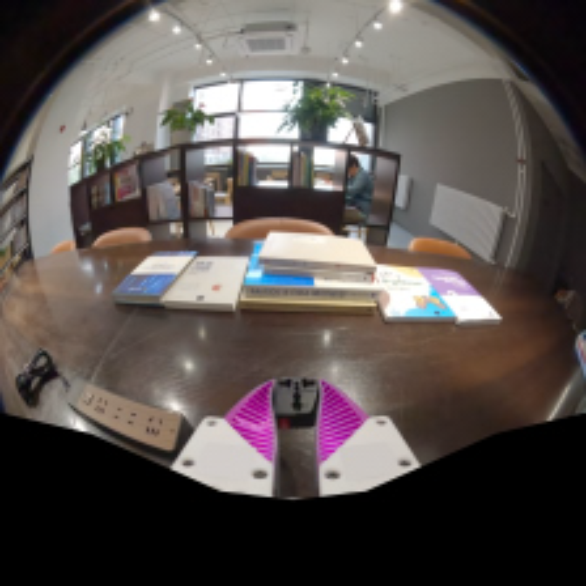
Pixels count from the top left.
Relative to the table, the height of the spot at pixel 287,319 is 0 mm.
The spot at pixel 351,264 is 86 mm above the table.
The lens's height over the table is 274 mm.
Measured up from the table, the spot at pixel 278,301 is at 23 mm.
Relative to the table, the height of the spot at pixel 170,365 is 0 mm.
